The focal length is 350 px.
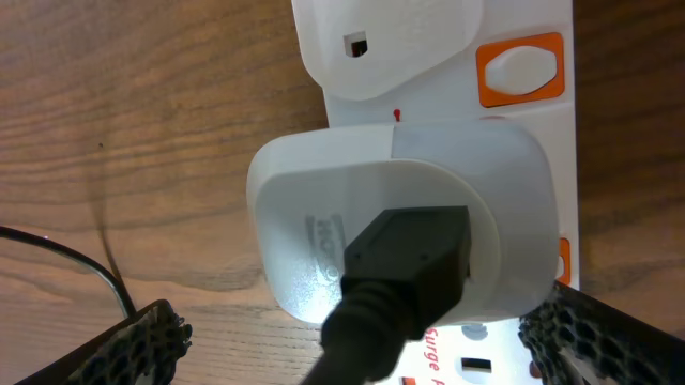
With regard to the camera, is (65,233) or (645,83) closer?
(645,83)

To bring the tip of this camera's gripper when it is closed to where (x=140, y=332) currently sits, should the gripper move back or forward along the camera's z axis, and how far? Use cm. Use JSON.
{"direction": "back", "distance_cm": 1.8}

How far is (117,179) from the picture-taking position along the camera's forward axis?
6.85 inches

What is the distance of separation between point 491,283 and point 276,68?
106 mm

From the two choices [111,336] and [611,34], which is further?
[611,34]

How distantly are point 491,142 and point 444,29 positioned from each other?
36 millimetres

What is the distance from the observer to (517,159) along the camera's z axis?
6.6cm

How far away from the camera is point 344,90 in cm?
9.8

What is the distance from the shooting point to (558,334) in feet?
0.259

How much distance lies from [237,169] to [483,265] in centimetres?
11.2

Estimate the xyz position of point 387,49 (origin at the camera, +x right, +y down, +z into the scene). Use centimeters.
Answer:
(1.3, -3.7, 9.1)

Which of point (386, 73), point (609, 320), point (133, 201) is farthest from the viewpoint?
point (133, 201)

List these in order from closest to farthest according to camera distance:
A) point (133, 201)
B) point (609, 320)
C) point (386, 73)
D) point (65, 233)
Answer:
point (609, 320) → point (386, 73) → point (133, 201) → point (65, 233)

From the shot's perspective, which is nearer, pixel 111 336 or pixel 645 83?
pixel 111 336

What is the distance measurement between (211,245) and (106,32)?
0.106 meters

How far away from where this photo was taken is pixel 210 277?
171mm

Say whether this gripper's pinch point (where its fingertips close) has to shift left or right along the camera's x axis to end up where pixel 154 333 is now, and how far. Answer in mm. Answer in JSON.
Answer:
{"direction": "left", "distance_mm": 44}

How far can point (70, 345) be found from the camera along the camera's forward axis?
0.226 metres

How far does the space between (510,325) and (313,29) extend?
4.10 inches

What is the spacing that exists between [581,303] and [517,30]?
66mm

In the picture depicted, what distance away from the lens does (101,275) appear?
189 mm

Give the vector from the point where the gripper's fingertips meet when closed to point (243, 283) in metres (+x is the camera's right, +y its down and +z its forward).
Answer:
(-0.045, 0.010, 0.070)

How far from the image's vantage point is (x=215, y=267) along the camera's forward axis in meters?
0.168

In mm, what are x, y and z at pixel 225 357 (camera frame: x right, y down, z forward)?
(-60, 88, 182)

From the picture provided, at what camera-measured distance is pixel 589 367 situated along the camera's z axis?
0.228ft

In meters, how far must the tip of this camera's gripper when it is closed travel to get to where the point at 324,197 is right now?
0.039

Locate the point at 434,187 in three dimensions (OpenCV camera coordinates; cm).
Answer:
(1.8, -0.1, 6.6)
